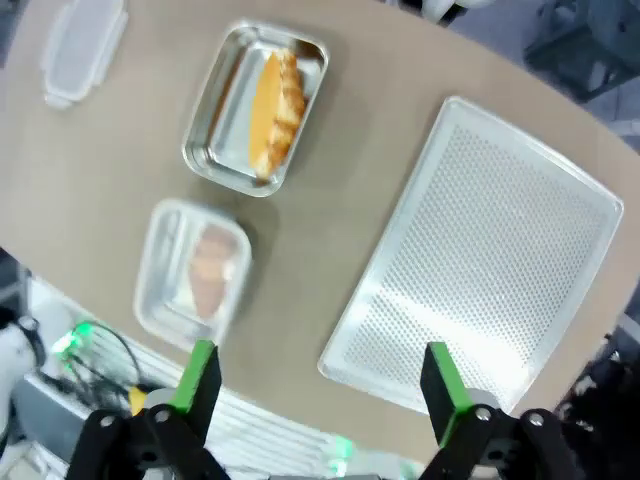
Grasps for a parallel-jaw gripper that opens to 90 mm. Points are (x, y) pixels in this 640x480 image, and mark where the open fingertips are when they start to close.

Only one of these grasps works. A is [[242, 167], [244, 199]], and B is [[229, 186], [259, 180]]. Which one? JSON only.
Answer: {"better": "A", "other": "finger_hits_object"}

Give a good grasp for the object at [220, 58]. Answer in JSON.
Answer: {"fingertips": [[193, 92], [240, 88]]}

